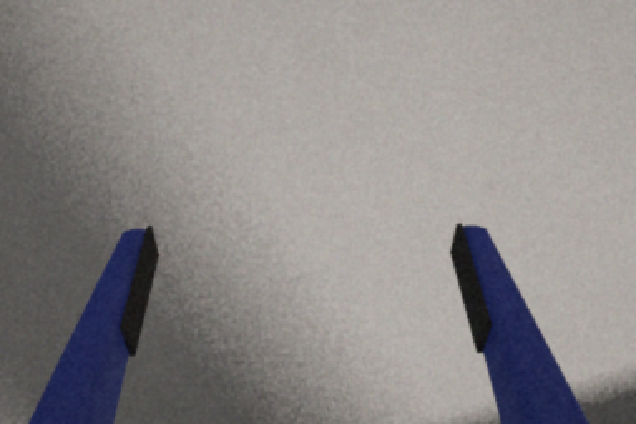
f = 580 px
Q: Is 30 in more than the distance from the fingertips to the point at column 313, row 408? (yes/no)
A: yes
